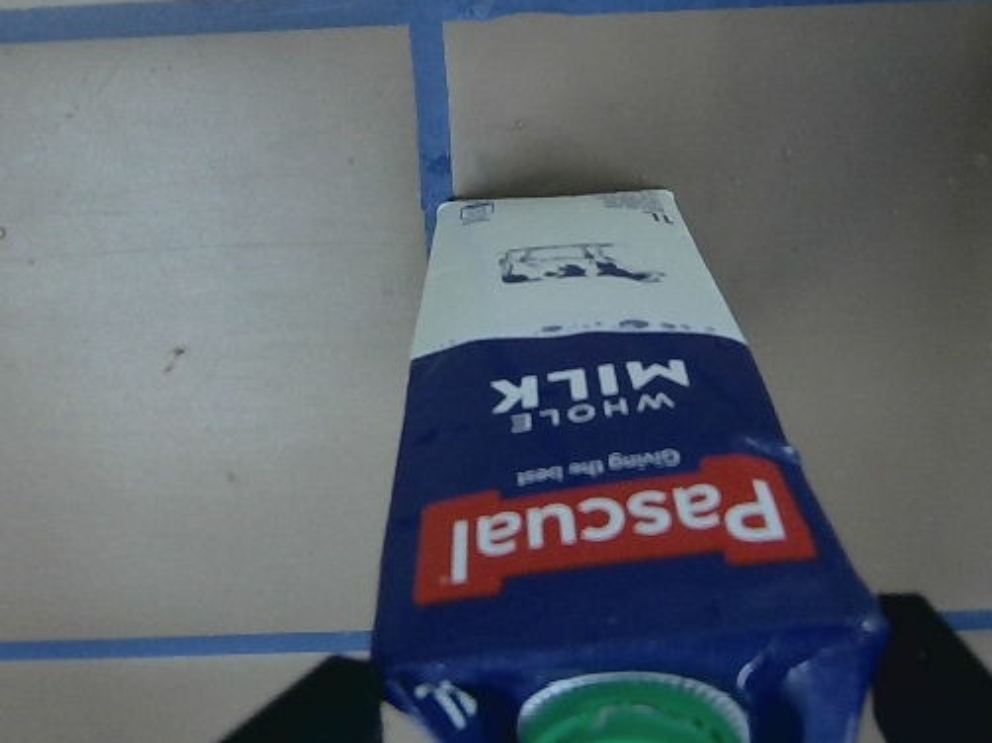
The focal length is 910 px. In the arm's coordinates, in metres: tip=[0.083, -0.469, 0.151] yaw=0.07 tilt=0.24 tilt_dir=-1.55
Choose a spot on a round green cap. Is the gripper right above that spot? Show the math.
Round green cap: pixel (623, 718)
Spot straight below the gripper: (583, 312)
Gap right in the image ≈ -0.001 m
Gap up in the image ≈ 0.022 m, after correcting for the viewing angle (in raw pixels, the point is below the landing spot)
Image right, in the arm's axes = (cos(yaw), sin(yaw)) = (cos(0.07), sin(0.07)) = (0.998, 0.070)
Image up, in the arm's axes = (-sin(yaw), cos(yaw)) = (-0.070, 0.998)
Move = gap right × image right + gap up × image up = -0.001 × (0.998, 0.070) + 0.022 × (-0.070, 0.998) = (-0.003, 0.022) m
Target = tip + move = (0.083, -0.469) + (-0.003, 0.022) = (0.080, -0.447) m
Length of the move = √((-0.003)² + 0.022²) = 0.022 m
Lined up (within 0.02 m)? 0.022 ≥ 0.02, so no
